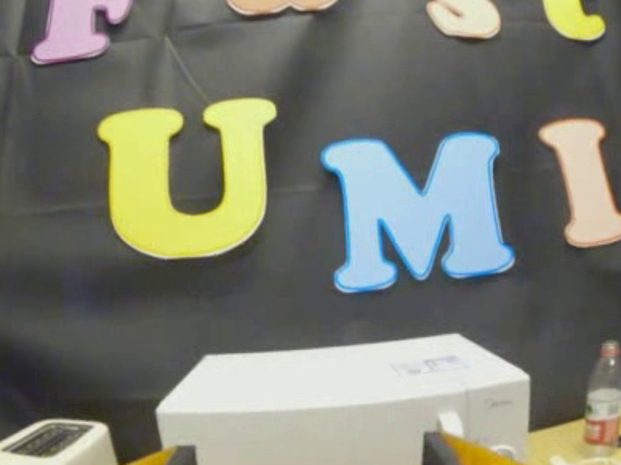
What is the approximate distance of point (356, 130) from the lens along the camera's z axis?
997mm

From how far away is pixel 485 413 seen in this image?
21.28 inches

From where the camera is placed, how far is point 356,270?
0.965 meters

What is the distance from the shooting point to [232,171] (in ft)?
3.151

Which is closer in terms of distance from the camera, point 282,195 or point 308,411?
point 308,411

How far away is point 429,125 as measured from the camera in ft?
3.318

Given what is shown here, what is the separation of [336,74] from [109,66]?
48.7cm

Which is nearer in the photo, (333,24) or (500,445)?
(500,445)

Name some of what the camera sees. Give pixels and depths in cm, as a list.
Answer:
- white microwave (332, 443): 54.7 cm
- plastic bottle (604, 397): 69.7 cm
- white toaster (44, 461): 54.7 cm

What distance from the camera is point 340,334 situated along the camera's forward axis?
0.954m

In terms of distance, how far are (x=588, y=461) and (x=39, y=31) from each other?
1.480 metres

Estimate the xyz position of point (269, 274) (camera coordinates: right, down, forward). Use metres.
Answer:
(-0.076, 0.088, 0.946)

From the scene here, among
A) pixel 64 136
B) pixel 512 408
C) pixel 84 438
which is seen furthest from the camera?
pixel 64 136

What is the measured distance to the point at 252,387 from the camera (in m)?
0.632

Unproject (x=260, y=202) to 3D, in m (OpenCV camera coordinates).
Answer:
(-0.095, -0.065, 0.956)

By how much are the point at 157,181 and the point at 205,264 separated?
0.204 meters

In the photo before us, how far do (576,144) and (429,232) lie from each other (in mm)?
432

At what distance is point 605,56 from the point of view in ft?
3.522
